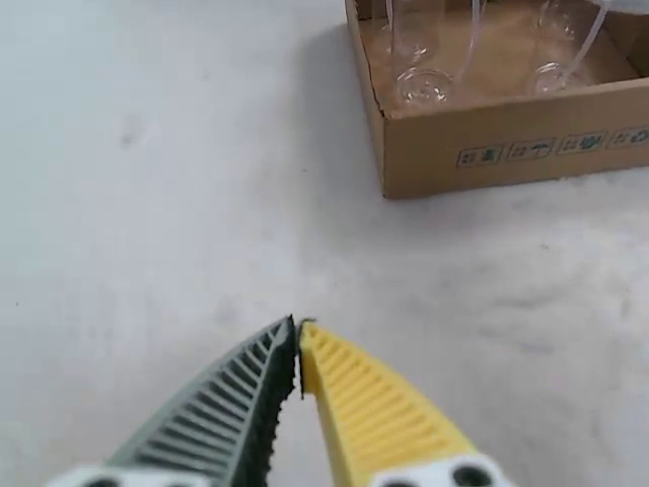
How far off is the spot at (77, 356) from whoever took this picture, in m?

Somewhere near 0.19 meters.

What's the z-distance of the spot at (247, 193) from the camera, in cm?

Its depth is about 23 centimeters.

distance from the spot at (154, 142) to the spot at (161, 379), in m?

roughly 0.13 meters

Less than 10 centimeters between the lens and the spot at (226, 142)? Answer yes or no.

no

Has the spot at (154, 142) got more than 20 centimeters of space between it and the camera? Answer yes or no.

yes

